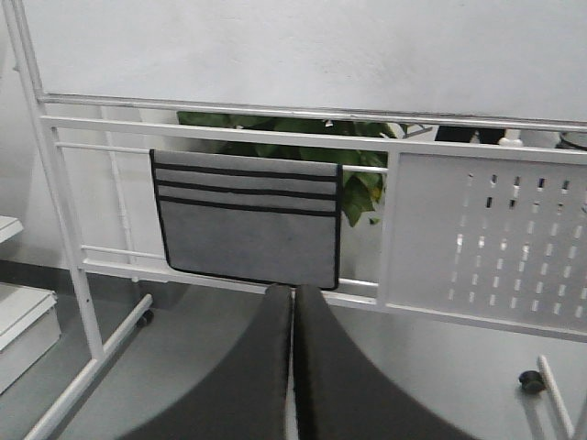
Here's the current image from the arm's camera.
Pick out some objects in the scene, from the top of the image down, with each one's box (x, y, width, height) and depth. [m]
1. white metal rack: [3, 0, 584, 440], 0.854 m
2. white pegboard: [387, 153, 200, 181], 0.847 m
3. white drawer unit: [0, 283, 61, 111], 1.185 m

